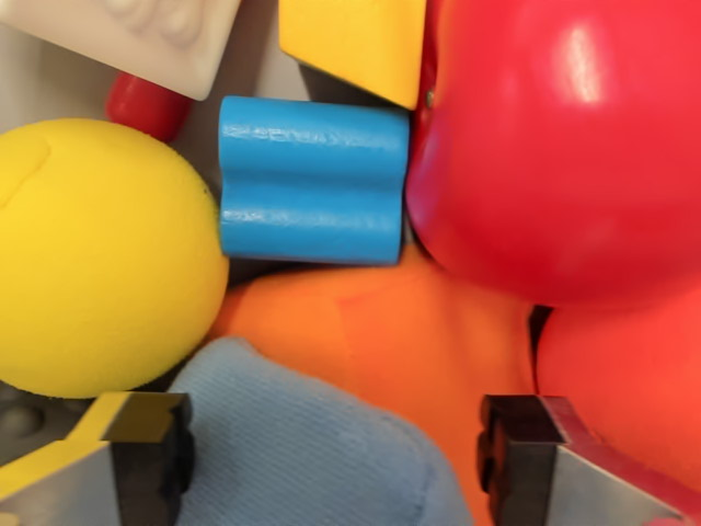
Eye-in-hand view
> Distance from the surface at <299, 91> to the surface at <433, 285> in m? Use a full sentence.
In the real scene, the surface at <433, 285> and the surface at <299, 91> are separated by 0.064 m, point to point.
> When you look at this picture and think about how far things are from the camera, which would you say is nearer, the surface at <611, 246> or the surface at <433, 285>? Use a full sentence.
Depth-wise, of the surface at <611, 246> and the surface at <433, 285>, the nearer is the surface at <611, 246>.
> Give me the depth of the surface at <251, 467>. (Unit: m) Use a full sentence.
As far as I can tell, the surface at <251, 467> is 0.095 m from the camera.
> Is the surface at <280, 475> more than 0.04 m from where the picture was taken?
yes
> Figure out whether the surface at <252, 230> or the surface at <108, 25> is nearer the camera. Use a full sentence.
Weighing the surface at <108, 25> against the surface at <252, 230> for camera distance, the nearer is the surface at <108, 25>.
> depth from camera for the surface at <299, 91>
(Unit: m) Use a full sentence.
In camera coordinates, the surface at <299, 91> has a depth of 0.148 m.
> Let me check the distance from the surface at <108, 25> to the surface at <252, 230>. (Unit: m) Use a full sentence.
The vector from the surface at <108, 25> to the surface at <252, 230> has a length of 0.049 m.
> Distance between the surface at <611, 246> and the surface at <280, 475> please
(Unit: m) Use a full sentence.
A straight line from the surface at <611, 246> to the surface at <280, 475> would be 0.066 m long.
